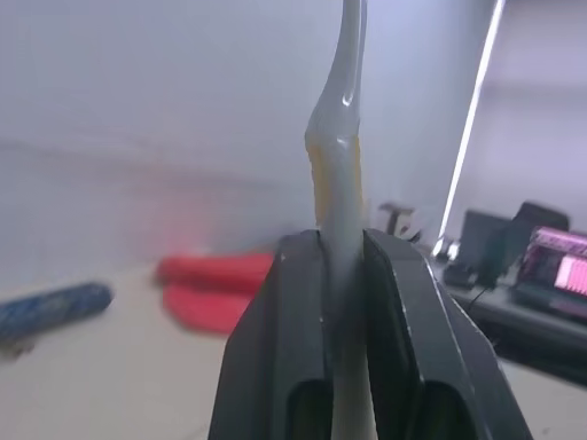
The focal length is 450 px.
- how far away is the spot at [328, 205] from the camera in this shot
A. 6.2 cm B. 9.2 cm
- B.
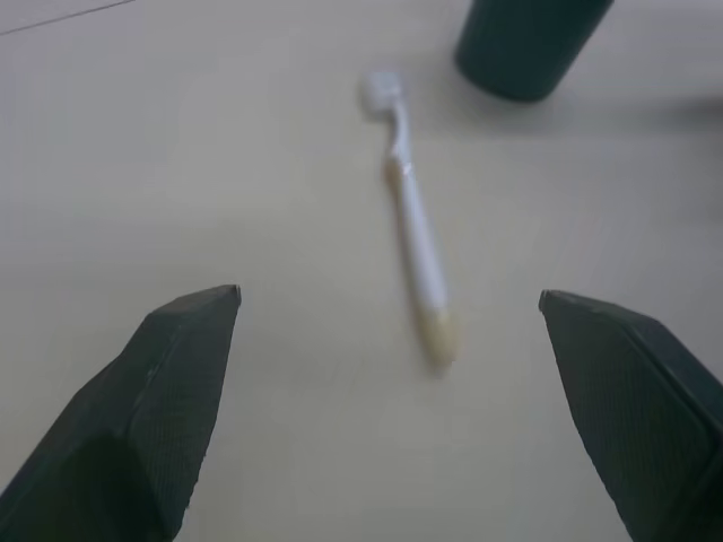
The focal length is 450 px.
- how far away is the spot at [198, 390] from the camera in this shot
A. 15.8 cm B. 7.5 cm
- B.
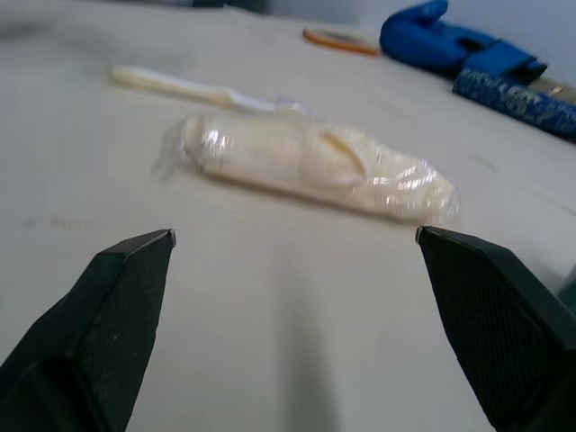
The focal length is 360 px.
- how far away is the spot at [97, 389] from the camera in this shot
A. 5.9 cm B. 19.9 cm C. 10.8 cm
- A.
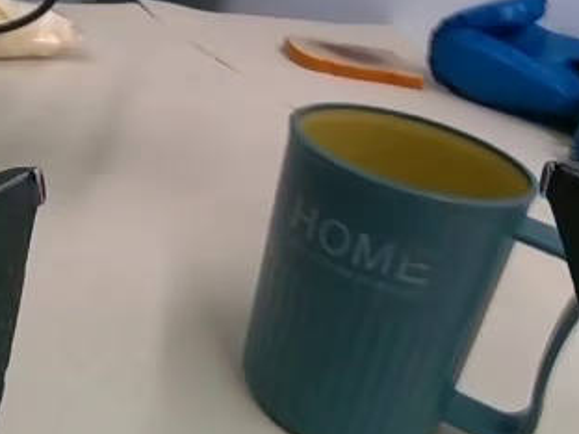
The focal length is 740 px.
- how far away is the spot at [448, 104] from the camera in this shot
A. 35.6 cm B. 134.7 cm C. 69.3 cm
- C.
